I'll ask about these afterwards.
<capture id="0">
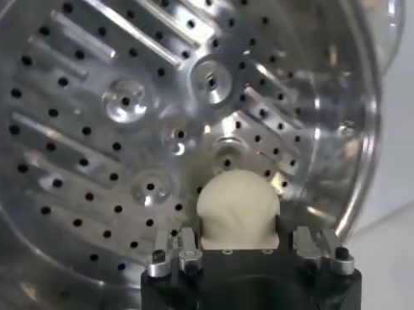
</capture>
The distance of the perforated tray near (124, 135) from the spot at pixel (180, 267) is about twelve centimetres.
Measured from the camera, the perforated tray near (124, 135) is twenty-three centimetres away.
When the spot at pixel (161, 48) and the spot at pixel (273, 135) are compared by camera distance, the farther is the spot at pixel (273, 135).
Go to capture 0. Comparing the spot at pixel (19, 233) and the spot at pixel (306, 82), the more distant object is the spot at pixel (306, 82).
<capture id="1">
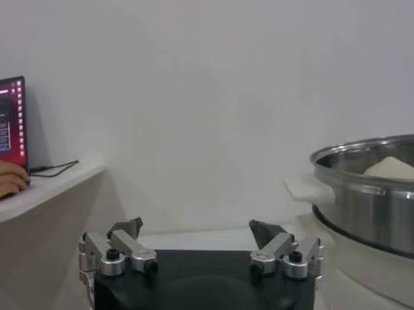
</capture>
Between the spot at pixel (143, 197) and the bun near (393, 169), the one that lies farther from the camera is the spot at pixel (143, 197).
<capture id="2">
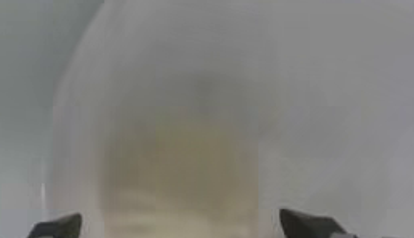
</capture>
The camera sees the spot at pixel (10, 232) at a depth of twenty-six centimetres.
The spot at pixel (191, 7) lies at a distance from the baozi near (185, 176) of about nine centimetres.
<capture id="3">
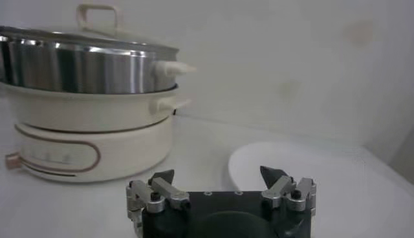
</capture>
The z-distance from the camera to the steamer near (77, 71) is twenty-seven centimetres.
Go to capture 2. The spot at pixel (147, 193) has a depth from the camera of twenty-seven centimetres.
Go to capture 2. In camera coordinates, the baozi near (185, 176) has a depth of twenty-seven centimetres.
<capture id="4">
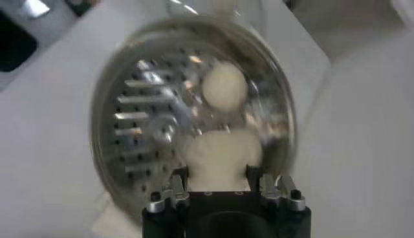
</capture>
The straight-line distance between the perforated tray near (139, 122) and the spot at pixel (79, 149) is eighteen centimetres.
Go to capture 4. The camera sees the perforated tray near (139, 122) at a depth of thirty-one centimetres.
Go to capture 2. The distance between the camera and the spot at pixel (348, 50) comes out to twenty-nine centimetres.
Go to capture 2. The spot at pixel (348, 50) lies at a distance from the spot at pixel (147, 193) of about thirteen centimetres.
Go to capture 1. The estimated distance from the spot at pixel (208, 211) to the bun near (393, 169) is forty-two centimetres.
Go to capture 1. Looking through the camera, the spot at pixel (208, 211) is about seventy-one centimetres away.
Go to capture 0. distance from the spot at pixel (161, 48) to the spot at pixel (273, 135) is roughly thirteen centimetres
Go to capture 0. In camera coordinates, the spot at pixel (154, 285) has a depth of fourteen centimetres.
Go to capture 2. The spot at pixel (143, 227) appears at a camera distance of twenty-seven centimetres.
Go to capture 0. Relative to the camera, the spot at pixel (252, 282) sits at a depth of thirteen centimetres.
